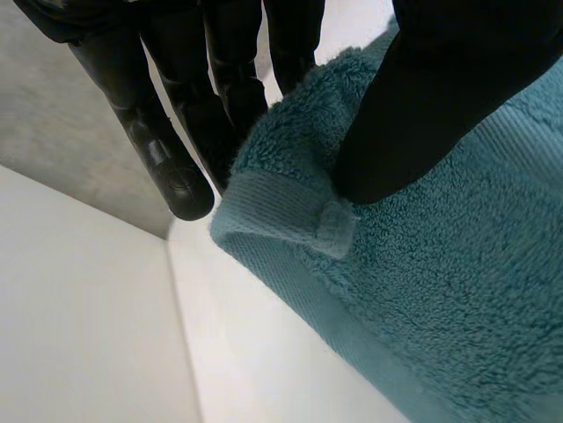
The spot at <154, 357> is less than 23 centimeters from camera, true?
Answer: no
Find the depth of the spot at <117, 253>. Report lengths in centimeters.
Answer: 49.2
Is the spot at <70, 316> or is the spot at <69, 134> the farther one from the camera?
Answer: spot at <69, 134>
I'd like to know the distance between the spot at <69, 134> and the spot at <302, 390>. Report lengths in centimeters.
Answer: 52.3
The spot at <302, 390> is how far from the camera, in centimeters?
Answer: 22.8
